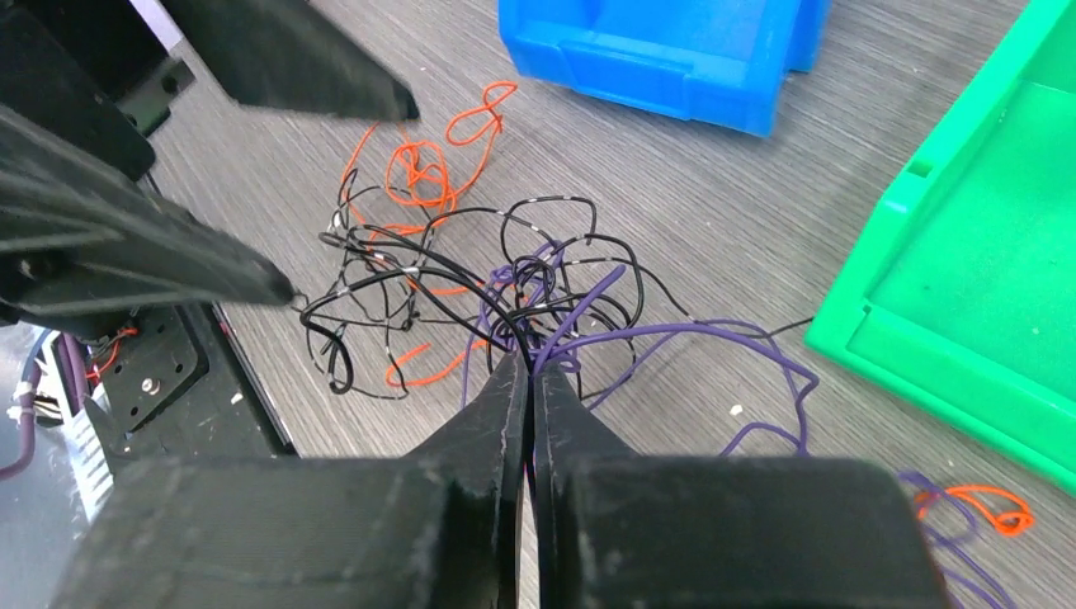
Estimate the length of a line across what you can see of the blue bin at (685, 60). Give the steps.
Physical span ≈ 16.0 cm
Opposite edges: (517, 67), (810, 67)
Span in pixels = 810 − 517 = 293 px
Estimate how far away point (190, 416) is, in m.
0.346
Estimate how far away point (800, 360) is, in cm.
24.5
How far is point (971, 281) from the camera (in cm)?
23.2
